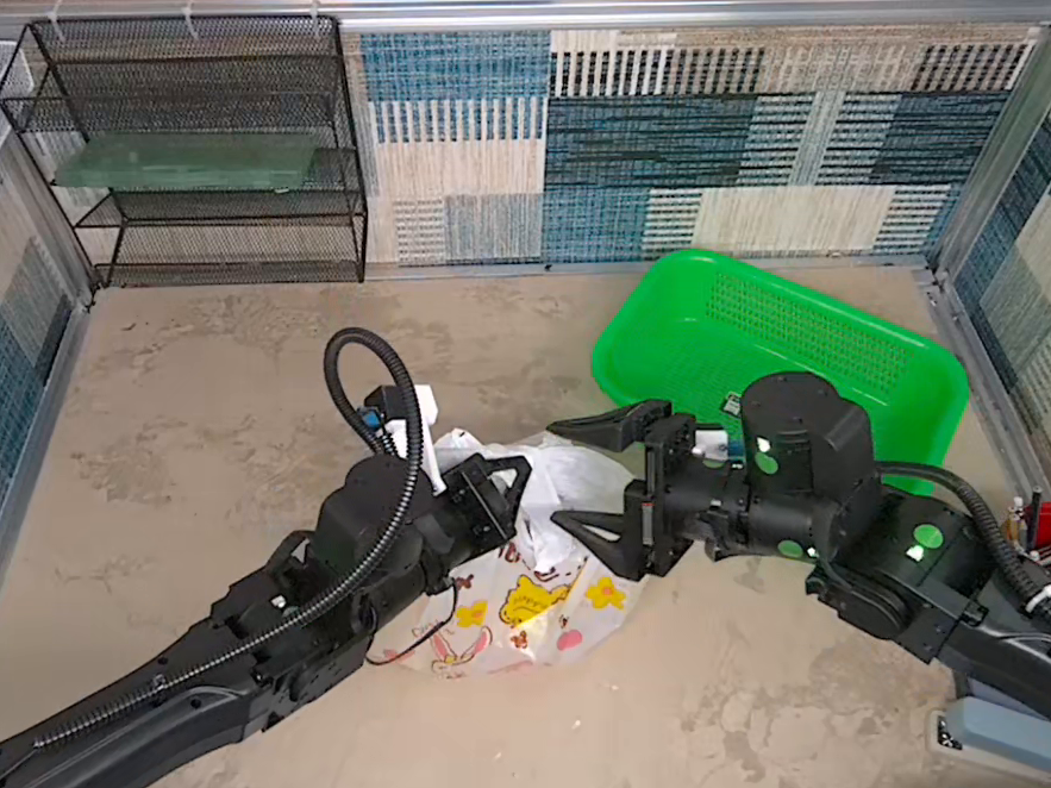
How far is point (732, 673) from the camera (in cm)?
88.7
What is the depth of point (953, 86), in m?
1.072
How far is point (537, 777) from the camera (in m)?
0.832
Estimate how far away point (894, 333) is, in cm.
104.9
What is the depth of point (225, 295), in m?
1.221
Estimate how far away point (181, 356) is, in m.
1.172
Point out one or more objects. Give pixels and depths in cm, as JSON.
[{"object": "black wire mesh shelf", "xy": [191, 148], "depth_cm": 109.1}, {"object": "green board on shelf", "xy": [148, 161], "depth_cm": 100.1}]
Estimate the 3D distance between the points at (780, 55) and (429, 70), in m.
0.405
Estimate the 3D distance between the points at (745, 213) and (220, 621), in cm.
91.6
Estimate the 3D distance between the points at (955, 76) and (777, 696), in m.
0.733
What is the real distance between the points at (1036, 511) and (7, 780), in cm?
82.8
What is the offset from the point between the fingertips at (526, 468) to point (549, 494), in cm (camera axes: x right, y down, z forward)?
1.8, 2.0, -1.0
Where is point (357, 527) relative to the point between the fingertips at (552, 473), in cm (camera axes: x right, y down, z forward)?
-12.8, 1.6, -13.7
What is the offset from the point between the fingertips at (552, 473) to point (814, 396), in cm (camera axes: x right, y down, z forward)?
14.2, -6.4, -15.0
